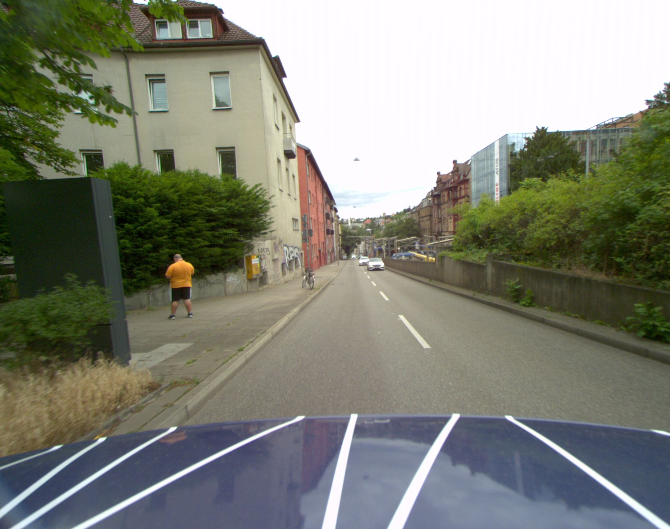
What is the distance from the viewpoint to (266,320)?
8.07 metres

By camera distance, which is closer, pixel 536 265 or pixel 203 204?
pixel 536 265

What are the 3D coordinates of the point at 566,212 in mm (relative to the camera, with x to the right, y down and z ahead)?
(5634, -1264, 6969)

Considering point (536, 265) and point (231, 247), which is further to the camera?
point (231, 247)

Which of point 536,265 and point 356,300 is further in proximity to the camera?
point 356,300

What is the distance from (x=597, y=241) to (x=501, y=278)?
3247 millimetres

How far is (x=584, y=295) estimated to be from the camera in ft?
18.6

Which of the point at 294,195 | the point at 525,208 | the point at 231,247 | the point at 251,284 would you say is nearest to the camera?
the point at 525,208

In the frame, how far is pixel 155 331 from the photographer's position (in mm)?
7298

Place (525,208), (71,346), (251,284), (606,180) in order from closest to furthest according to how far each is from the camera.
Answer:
(71,346), (606,180), (525,208), (251,284)

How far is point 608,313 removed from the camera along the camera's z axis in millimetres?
5126

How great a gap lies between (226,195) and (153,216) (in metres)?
3.11

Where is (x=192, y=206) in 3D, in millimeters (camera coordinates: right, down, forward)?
(-4735, -1936, 10454)

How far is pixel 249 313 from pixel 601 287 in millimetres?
8435

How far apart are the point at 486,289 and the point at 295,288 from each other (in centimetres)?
928

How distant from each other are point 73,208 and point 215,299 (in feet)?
26.8

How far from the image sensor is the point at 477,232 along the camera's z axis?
13.2 m

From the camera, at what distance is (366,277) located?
25192 millimetres

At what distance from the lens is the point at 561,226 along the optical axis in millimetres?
7008

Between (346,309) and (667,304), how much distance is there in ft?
24.4

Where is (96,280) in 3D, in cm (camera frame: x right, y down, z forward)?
(-306, 20, 410)

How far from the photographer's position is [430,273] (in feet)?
58.1

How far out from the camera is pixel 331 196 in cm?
6719
